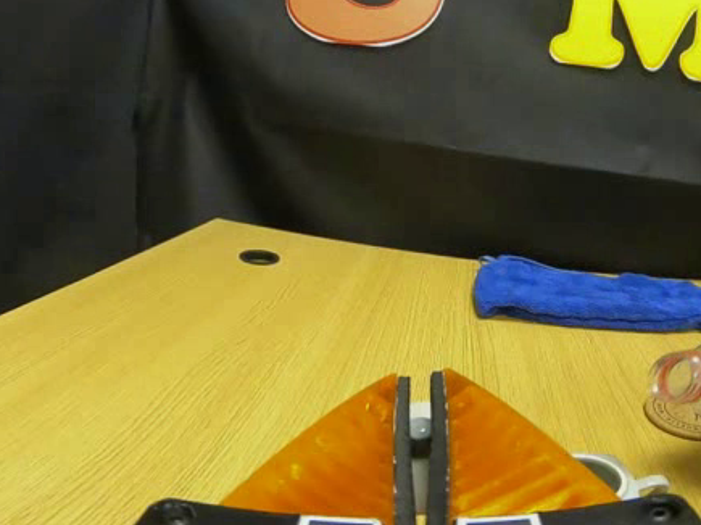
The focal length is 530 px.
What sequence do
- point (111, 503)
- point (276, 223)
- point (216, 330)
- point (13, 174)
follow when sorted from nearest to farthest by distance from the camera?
1. point (111, 503)
2. point (216, 330)
3. point (13, 174)
4. point (276, 223)

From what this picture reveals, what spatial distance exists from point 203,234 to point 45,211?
0.883 feet

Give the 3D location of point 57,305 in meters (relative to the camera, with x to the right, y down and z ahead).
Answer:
(-0.283, 0.059, 0.441)

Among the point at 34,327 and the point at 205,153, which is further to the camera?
the point at 205,153

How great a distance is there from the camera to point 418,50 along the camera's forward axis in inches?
26.88

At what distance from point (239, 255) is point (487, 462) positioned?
22.98 inches

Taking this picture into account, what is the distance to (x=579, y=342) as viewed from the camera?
1.614 ft

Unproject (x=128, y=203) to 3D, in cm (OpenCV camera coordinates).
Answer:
(-39.0, -10.0, 83.6)

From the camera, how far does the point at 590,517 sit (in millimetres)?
71

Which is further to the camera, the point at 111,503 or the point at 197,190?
the point at 197,190

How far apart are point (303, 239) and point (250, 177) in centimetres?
16.0

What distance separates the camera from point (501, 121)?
0.668 m

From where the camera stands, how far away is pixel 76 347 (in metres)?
0.384

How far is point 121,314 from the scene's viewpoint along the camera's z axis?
1.489 feet

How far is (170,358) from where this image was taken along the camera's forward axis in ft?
1.311

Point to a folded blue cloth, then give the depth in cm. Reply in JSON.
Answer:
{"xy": [601, 295], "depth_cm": 56.2}

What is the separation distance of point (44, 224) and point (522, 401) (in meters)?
0.719

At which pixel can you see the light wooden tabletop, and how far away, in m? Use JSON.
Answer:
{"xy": [157, 382], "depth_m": 0.363}

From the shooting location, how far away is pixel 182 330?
0.447 m
